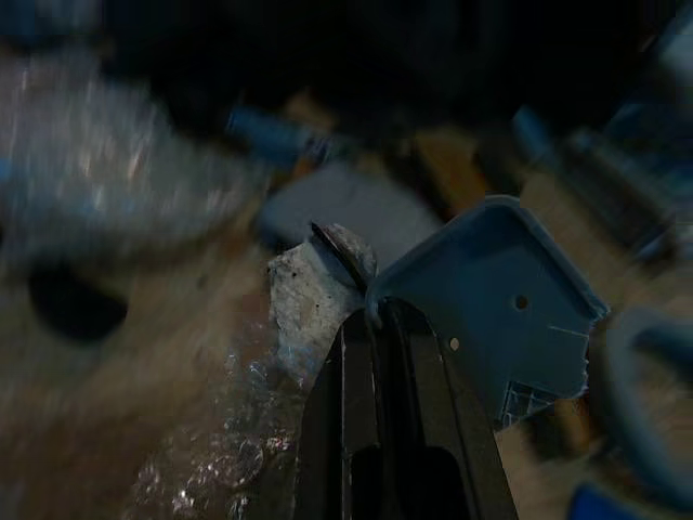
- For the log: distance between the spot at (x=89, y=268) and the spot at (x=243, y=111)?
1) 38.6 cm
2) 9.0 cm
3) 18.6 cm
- 2
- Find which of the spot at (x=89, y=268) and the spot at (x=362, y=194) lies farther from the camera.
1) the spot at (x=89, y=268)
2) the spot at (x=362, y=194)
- 2
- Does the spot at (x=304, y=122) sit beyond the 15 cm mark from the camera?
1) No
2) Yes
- 2
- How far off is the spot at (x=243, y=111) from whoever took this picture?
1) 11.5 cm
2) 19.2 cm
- 2
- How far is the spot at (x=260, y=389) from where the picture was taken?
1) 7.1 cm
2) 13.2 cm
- 2
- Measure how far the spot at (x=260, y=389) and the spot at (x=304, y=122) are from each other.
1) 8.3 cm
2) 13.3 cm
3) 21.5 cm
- 2
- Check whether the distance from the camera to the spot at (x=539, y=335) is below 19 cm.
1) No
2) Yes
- 2
